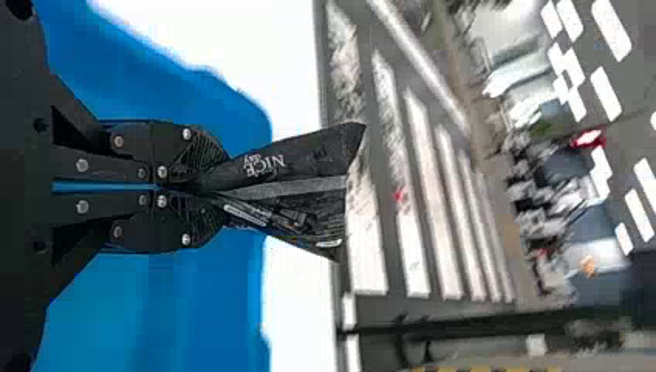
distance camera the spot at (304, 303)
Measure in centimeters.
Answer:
About 39.6 cm from the camera.
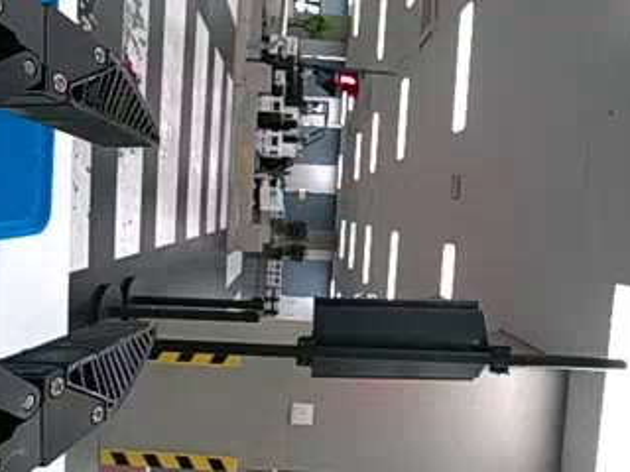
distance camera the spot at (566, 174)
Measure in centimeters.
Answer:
About 261.7 cm from the camera.
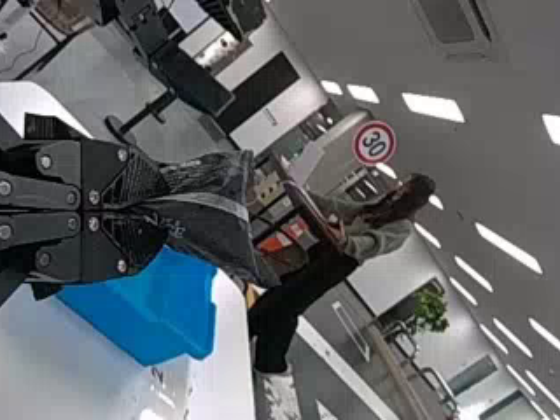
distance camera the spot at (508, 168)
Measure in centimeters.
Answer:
About 362.2 cm from the camera.
